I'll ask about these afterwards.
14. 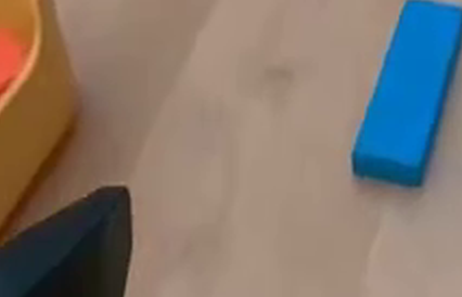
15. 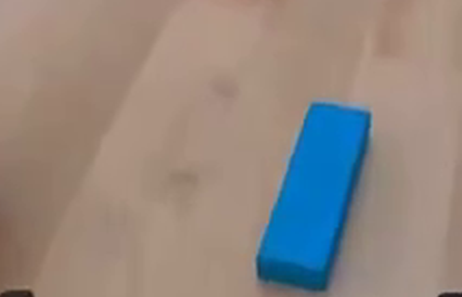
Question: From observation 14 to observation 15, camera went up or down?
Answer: up

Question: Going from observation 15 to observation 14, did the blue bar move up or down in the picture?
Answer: up

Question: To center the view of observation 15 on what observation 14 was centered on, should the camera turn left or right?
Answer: left

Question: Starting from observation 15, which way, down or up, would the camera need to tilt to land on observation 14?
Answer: down

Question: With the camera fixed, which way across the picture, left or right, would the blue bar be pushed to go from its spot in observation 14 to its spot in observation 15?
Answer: left

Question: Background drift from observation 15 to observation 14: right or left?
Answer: right

